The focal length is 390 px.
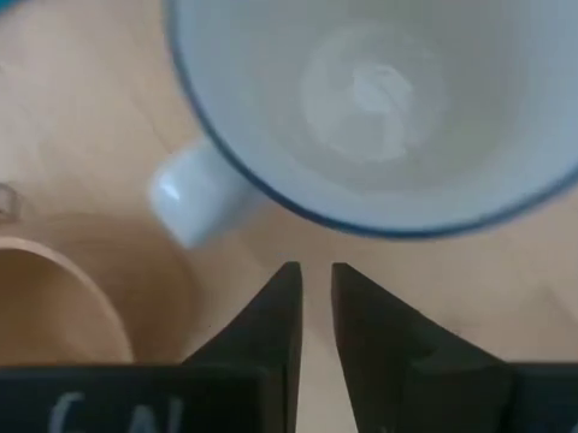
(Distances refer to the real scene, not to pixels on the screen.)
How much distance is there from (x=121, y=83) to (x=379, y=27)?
0.121 meters

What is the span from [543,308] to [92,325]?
0.690 ft

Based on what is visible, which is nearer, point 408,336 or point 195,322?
point 408,336

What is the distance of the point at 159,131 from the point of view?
0.186 metres

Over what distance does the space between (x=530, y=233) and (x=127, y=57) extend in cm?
19.7

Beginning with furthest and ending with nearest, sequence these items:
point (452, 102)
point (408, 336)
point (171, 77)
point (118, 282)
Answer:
1. point (171, 77)
2. point (452, 102)
3. point (118, 282)
4. point (408, 336)

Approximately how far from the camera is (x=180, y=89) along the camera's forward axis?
0.595 ft

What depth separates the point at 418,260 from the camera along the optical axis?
0.568ft

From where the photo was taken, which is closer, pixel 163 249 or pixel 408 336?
pixel 408 336

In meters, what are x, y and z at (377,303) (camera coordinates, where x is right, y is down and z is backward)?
(0.018, 0.017, -0.079)

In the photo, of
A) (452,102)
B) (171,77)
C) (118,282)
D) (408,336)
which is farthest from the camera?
(171,77)

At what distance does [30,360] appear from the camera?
17.7cm

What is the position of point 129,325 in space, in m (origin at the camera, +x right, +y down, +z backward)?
(-0.055, 0.037, -0.134)

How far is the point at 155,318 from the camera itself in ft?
0.491

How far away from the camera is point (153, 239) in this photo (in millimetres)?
188

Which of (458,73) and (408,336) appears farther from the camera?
(458,73)

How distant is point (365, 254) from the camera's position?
0.176 metres

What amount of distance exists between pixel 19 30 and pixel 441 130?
0.673 feet

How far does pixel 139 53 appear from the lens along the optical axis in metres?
0.182

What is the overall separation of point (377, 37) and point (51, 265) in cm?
17.6

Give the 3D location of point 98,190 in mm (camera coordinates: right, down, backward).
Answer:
(-95, -13, -195)

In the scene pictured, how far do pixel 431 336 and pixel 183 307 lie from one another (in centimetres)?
13.7

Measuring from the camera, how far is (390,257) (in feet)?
0.574
